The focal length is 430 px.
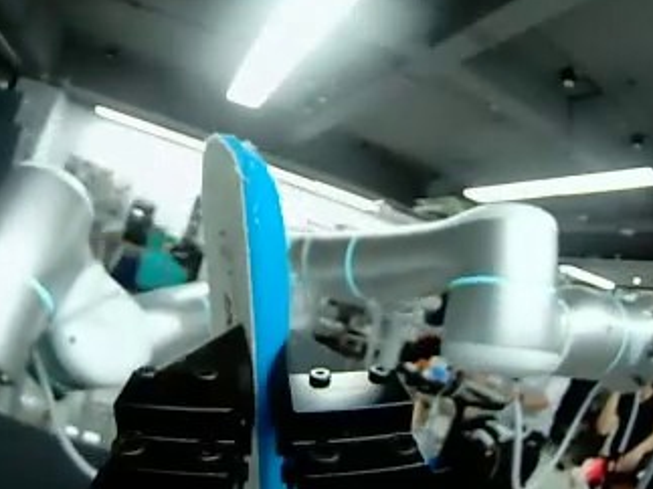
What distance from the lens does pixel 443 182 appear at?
187.58 inches

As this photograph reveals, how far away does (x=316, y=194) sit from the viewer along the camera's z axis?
4566mm

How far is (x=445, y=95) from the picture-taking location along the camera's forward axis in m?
3.071

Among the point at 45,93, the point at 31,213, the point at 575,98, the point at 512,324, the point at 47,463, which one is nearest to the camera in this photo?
the point at 31,213

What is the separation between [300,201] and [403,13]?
8.126 ft

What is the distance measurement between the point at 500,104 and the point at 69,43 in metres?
4.197

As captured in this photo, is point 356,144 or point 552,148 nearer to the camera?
point 552,148

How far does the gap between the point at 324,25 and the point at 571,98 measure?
2.086 meters

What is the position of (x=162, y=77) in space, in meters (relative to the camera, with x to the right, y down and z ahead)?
(-1.681, -1.713, 3.957)

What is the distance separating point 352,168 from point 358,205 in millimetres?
419

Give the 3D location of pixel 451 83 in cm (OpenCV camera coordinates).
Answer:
(94.0, -112.2, 286.0)

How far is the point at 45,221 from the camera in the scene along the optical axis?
28.0 centimetres

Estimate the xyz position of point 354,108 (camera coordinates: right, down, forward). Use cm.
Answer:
(24.4, -108.3, 331.4)

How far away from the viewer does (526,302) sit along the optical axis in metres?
0.416

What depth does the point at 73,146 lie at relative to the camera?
12.543 ft

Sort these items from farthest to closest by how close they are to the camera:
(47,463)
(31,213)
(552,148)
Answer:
(552,148)
(47,463)
(31,213)

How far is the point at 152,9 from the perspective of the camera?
108.43 inches

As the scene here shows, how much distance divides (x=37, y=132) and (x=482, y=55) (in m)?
4.285

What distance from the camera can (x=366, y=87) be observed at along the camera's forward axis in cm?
295.9

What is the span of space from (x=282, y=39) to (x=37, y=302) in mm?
2178

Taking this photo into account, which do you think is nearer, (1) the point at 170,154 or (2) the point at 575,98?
(2) the point at 575,98

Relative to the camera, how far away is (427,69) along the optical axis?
2.514 metres

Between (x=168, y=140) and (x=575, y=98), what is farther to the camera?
(x=168, y=140)
